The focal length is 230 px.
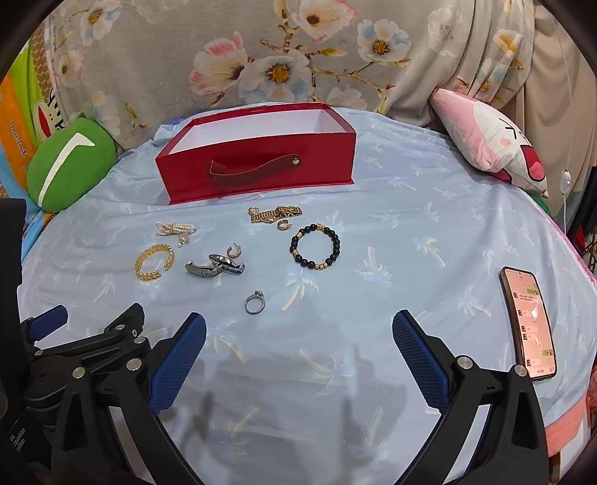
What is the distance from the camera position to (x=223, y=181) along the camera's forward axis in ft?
1.03

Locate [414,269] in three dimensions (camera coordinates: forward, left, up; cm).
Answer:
(24.5, -13.2, -2.2)

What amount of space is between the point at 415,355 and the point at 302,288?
6.25 inches

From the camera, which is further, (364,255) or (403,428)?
(364,255)

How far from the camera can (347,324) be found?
0.20 m

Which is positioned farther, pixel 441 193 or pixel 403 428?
pixel 441 193

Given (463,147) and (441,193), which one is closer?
(441,193)

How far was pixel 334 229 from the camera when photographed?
29.7 centimetres

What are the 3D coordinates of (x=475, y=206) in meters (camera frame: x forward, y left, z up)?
(0.339, -0.332, 0.084)

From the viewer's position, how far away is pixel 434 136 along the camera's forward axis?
552 millimetres

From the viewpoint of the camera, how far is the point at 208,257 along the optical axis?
269mm

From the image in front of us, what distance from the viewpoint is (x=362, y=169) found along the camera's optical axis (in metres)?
0.42

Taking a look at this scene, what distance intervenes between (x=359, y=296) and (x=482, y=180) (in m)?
0.48

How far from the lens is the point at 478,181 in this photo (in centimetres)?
41.4

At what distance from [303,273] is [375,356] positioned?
0.11m

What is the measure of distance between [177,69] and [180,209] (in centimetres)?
47.9

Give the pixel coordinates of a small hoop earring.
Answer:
[234, 250]

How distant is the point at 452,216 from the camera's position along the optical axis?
31.7 cm
